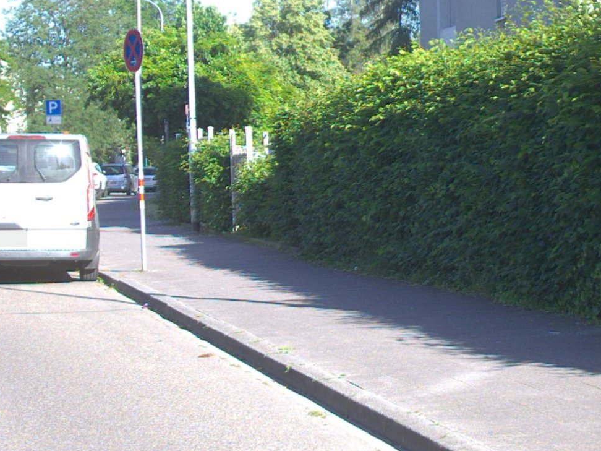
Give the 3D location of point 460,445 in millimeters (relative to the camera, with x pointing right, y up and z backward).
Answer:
(799, -1085, -10540)

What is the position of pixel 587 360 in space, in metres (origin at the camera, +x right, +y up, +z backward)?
(1.90, -0.89, -14.00)

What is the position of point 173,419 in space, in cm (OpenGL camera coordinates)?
(-75, -114, -1260)

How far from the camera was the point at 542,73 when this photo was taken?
19251 millimetres

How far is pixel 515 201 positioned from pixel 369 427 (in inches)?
308

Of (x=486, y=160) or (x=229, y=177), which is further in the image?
(x=229, y=177)

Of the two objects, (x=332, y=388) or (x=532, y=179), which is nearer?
(x=332, y=388)

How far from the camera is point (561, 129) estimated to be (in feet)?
59.3

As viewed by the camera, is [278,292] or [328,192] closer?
[278,292]

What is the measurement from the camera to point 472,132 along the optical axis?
70.2ft

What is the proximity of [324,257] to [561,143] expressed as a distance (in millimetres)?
11018

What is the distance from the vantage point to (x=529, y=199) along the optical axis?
19327 mm

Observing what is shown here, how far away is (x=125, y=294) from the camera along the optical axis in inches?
967

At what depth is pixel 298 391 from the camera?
14.2m

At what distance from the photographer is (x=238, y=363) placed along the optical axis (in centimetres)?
1612

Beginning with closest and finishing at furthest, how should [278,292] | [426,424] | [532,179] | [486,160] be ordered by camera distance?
1. [426,424]
2. [532,179]
3. [486,160]
4. [278,292]

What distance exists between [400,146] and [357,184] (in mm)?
2195

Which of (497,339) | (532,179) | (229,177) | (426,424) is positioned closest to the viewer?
(426,424)

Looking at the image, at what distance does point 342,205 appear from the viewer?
27.7 metres

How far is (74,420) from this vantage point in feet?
41.3

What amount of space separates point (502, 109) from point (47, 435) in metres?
8.92

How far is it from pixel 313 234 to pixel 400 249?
23.0ft

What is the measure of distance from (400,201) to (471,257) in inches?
103
